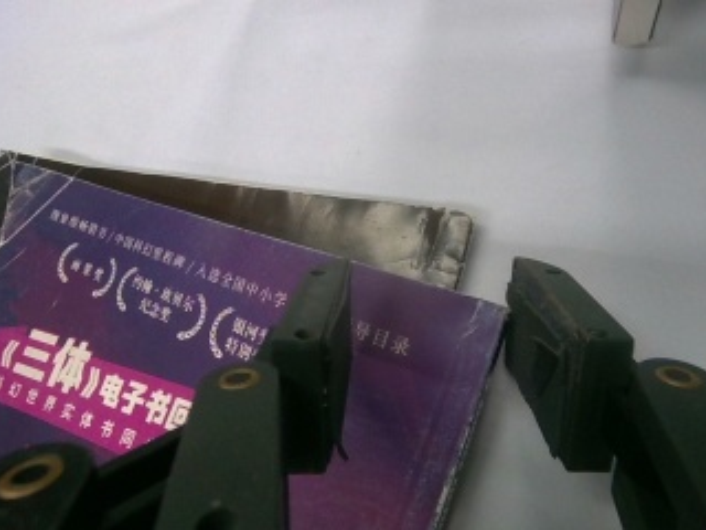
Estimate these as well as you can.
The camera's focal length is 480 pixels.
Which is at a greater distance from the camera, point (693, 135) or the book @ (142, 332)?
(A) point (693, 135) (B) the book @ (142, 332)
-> (B) the book @ (142, 332)
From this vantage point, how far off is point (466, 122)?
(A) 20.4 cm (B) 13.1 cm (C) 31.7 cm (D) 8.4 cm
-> (B) 13.1 cm
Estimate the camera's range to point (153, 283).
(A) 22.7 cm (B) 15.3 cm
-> (B) 15.3 cm
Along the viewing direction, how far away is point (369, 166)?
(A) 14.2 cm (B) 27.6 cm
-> (A) 14.2 cm
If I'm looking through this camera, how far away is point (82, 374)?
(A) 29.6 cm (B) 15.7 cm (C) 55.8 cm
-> (B) 15.7 cm
